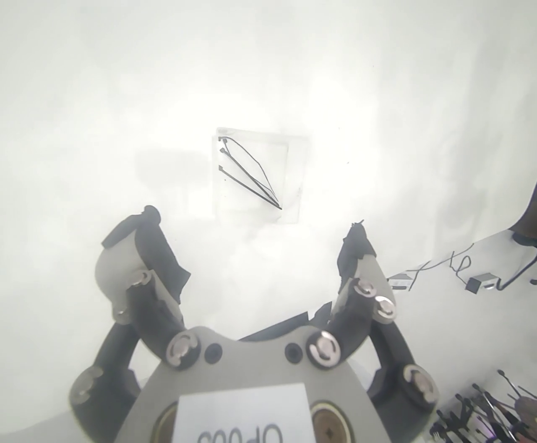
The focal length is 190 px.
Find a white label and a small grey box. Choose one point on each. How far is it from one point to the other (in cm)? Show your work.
White label: at (243, 413), depth ≈ 4.7 cm
Small grey box: at (480, 283), depth ≈ 156.0 cm
Offset across the image ≈ 192.1 cm
Depth offset = 156.0 - 4.7 = 151.3 cm
Distance = √(offset across the image² + depth offset²) = √(192.1² + 151.3²) = 244.5 cm
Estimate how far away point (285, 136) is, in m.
0.226
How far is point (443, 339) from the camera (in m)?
1.753
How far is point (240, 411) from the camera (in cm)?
4.7
